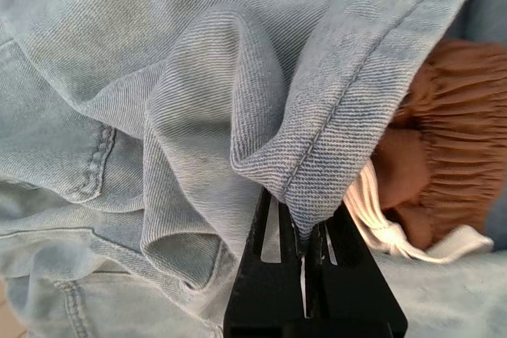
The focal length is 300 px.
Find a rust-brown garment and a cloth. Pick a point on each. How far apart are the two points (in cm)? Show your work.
Rust-brown garment: pixel (441, 157), depth ~ 14.5 cm
Cloth: pixel (382, 233), depth ~ 15.6 cm
Gap across the image ~ 4.5 cm
Depth gap = 15.6 - 14.5 = 1.1 cm
Straight-line distance = sqrt(gap across the image**2 + depth gap**2) = sqrt(4.5**2 + 1.1**2) = 4.6 cm
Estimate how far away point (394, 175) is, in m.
0.147
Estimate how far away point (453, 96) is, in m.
0.135
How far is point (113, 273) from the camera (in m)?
0.263
